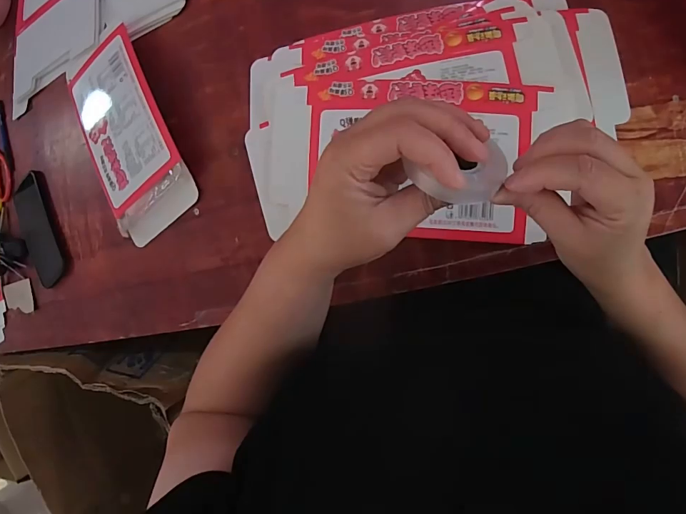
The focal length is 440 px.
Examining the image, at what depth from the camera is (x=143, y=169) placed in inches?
17.58

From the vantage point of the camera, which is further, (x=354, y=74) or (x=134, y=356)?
(x=134, y=356)

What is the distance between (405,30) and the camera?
374mm

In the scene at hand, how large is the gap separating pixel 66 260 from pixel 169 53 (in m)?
0.316

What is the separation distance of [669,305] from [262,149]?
1.268 feet

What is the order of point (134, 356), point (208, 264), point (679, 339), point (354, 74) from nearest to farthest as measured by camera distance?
point (679, 339)
point (354, 74)
point (208, 264)
point (134, 356)

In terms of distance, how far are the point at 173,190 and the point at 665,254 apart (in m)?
0.852

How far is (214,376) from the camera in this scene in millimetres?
323

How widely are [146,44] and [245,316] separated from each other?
0.382m

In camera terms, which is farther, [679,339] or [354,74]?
[354,74]

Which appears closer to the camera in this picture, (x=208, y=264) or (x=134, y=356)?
(x=208, y=264)

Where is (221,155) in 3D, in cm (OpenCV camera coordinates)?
(-13.2, -10.6, 44.7)

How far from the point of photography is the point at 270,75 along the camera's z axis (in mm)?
416

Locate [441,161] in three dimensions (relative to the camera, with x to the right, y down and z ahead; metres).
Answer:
(0.048, -0.047, 0.208)

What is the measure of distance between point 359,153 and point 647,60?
0.328 m

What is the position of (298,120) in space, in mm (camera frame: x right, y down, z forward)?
(-45, -131, 408)

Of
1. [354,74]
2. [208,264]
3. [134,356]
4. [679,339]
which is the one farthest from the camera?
[134,356]

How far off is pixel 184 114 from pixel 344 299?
0.273 m

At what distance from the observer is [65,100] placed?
0.504 m

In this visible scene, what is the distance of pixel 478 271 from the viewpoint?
0.400 metres

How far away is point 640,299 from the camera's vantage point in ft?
0.768

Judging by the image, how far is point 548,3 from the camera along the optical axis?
0.332 m

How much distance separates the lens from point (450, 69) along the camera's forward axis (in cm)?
36.2
